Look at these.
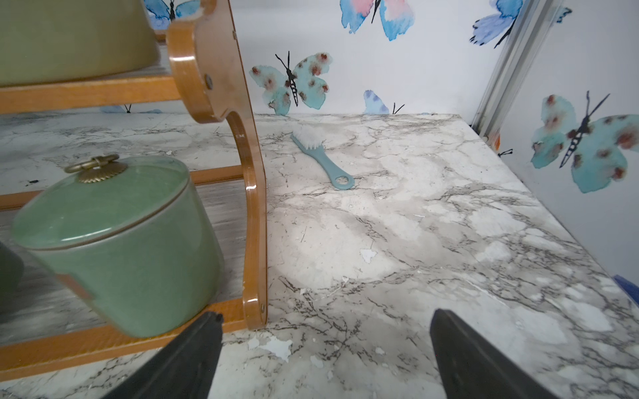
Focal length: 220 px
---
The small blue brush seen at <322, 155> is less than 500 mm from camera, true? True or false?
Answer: true
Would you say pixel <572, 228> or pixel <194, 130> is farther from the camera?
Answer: pixel <194, 130>
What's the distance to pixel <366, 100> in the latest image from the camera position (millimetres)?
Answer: 439
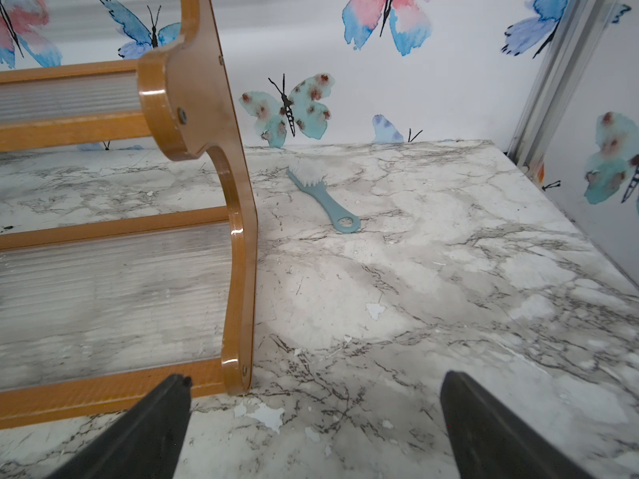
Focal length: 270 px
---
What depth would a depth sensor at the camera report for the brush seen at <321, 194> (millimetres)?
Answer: 344
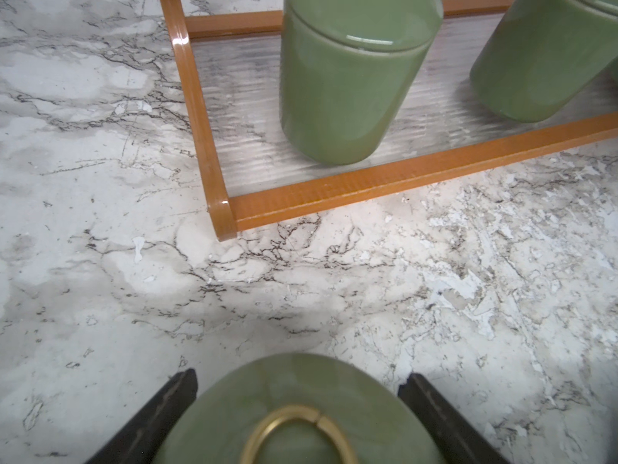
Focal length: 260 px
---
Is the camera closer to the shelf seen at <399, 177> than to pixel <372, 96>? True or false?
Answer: false
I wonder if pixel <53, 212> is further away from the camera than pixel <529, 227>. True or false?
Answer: false
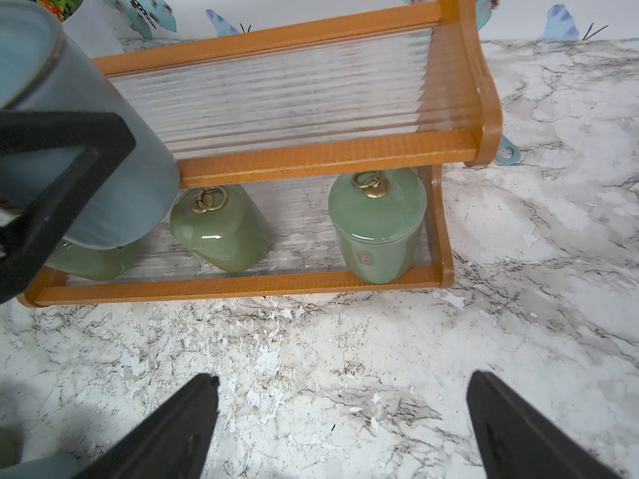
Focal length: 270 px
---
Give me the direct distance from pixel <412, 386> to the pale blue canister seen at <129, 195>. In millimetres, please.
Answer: 263
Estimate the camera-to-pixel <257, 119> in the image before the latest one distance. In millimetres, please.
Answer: 202
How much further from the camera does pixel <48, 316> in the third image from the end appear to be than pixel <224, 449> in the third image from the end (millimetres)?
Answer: 67
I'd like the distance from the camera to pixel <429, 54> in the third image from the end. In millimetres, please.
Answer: 376
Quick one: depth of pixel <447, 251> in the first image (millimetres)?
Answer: 224
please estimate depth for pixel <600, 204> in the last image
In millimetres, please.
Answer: 276
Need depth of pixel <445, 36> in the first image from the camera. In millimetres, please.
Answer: 370
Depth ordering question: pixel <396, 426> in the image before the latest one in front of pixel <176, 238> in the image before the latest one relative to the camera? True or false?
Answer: true
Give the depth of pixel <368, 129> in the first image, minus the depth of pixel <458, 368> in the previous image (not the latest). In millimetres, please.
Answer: 254
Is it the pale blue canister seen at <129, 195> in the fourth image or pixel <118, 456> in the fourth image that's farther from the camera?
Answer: pale blue canister seen at <129, 195> in the fourth image
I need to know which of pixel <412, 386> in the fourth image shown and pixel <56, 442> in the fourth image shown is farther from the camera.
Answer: pixel <56, 442> in the fourth image shown
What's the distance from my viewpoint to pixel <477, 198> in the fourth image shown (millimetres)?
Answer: 306
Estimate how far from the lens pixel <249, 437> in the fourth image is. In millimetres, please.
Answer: 262
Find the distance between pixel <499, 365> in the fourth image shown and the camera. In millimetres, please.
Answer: 242
